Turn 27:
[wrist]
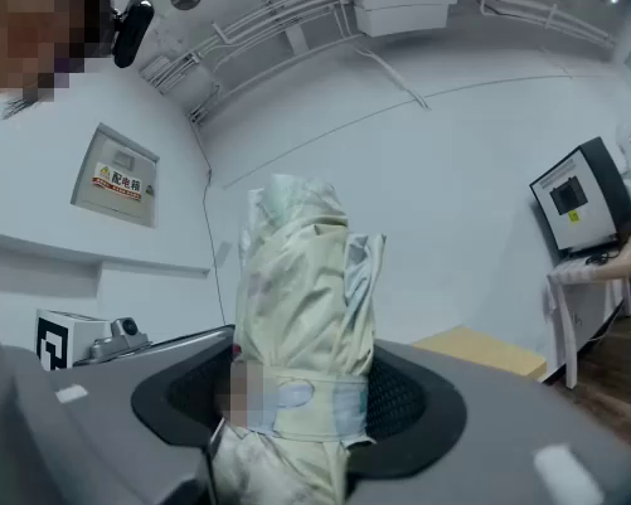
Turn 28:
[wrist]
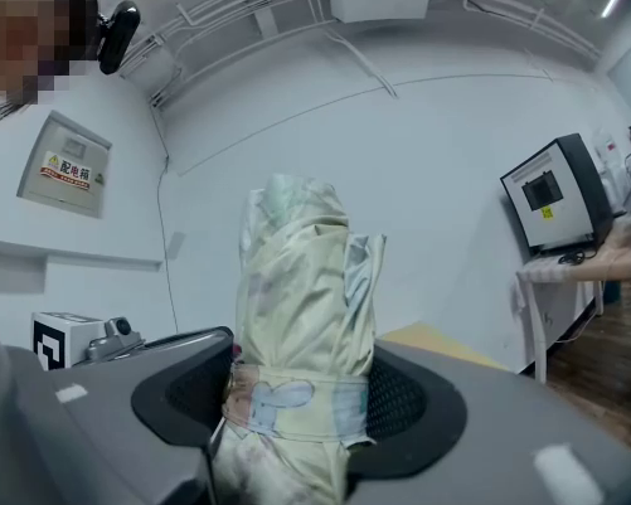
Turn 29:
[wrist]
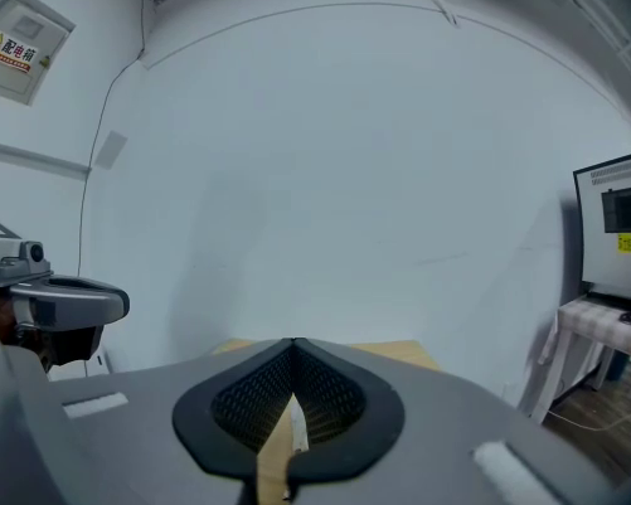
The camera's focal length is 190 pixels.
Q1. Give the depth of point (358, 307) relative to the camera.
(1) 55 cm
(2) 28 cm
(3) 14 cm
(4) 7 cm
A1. (1)

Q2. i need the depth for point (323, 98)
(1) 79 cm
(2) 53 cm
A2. (2)

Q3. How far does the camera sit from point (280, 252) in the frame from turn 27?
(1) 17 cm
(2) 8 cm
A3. (2)

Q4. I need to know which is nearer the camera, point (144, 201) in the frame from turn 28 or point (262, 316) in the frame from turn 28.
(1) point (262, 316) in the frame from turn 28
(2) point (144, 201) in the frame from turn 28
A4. (1)

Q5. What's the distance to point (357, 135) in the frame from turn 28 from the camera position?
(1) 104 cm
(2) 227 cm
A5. (1)

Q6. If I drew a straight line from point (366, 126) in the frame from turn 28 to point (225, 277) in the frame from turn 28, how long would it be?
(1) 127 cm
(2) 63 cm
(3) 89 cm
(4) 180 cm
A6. (1)

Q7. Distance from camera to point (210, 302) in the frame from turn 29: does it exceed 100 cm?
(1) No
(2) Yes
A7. (1)

